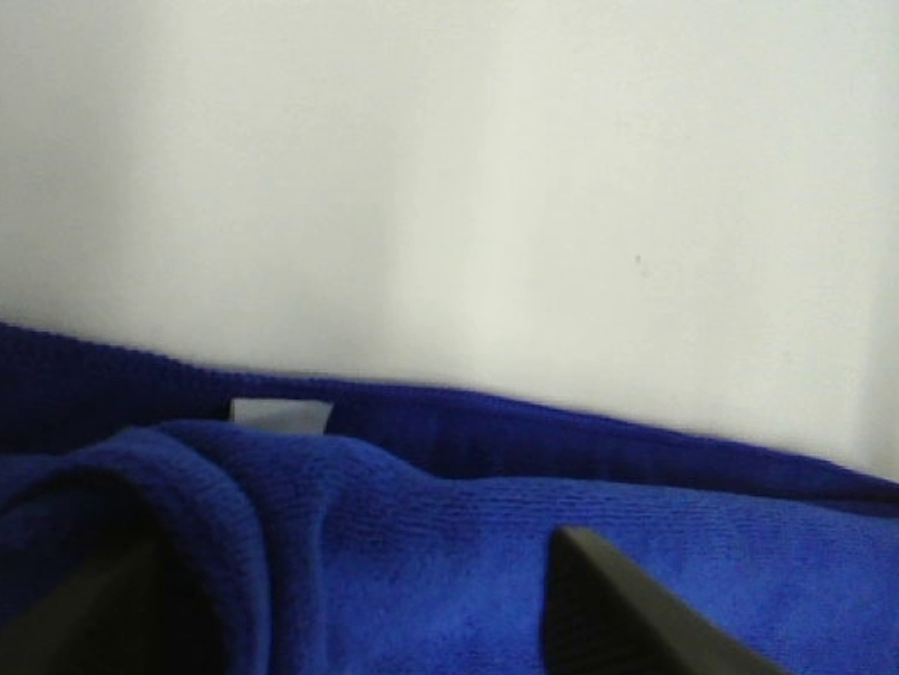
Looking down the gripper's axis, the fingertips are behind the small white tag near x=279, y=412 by 6.0 cm.
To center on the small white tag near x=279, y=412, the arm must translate left.
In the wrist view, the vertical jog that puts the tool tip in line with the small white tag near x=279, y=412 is 0.2 cm up.
